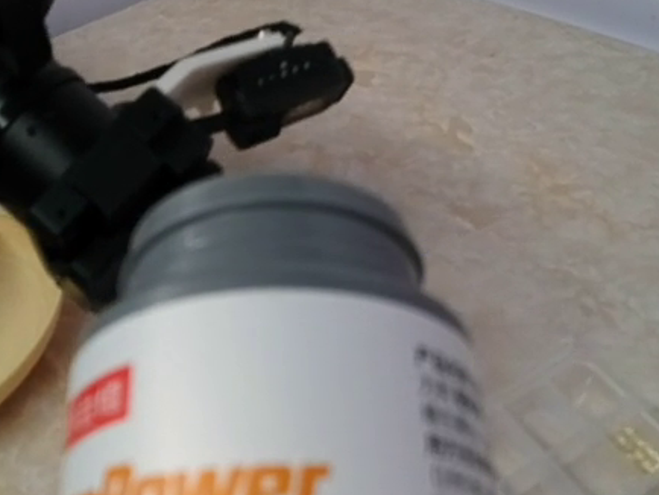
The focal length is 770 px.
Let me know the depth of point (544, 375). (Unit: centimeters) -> 34.7 centimeters or so.
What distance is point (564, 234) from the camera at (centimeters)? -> Maybe 42.7 centimeters.
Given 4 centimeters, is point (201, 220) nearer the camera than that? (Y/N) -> N
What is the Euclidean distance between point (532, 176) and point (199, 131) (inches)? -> My estimate is 10.6 inches.
